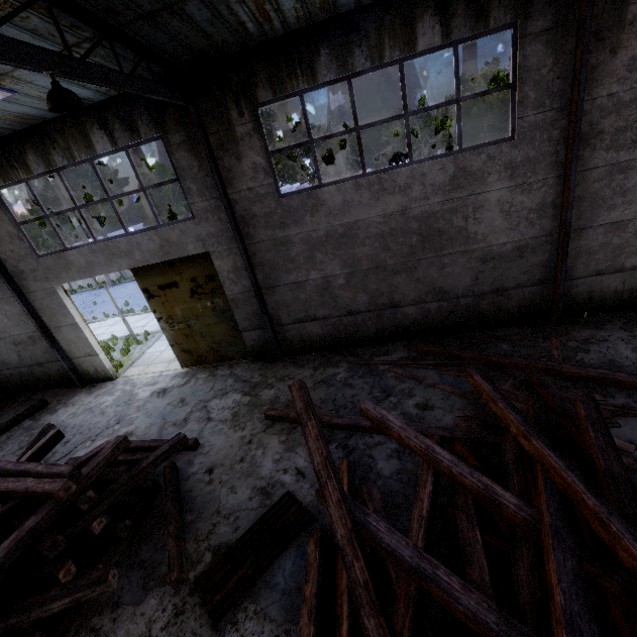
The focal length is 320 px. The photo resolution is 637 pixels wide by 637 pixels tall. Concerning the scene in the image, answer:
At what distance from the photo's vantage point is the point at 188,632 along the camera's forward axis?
4647mm

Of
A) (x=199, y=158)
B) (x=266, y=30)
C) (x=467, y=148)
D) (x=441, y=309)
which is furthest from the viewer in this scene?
(x=441, y=309)

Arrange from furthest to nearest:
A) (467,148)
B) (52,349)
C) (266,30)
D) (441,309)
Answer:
(52,349) → (441,309) → (467,148) → (266,30)

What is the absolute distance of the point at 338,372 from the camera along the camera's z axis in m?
9.28

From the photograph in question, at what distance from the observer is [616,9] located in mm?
5989

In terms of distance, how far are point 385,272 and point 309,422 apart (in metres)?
5.33

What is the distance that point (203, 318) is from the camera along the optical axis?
34.8 feet

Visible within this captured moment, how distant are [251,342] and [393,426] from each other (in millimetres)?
6330

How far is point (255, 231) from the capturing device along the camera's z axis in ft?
28.9

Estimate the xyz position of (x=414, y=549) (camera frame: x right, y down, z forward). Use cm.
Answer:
(110, 265, 370)

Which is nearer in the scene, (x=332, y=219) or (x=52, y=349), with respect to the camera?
(x=332, y=219)

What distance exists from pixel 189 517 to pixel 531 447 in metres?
6.13

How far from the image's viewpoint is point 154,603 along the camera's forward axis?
16.7ft

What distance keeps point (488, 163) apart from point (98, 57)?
819 cm

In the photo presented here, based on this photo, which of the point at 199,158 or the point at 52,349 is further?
the point at 52,349

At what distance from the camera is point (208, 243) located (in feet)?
30.0

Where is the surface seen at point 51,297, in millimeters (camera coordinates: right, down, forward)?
(-8781, -698, 10694)

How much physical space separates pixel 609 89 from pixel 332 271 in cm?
690

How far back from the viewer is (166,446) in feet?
22.4

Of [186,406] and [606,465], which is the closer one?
[606,465]

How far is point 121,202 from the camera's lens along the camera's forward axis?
32494mm

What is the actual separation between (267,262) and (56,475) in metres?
6.37

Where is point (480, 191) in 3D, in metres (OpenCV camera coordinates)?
(3.85, -3.03, 7.68)
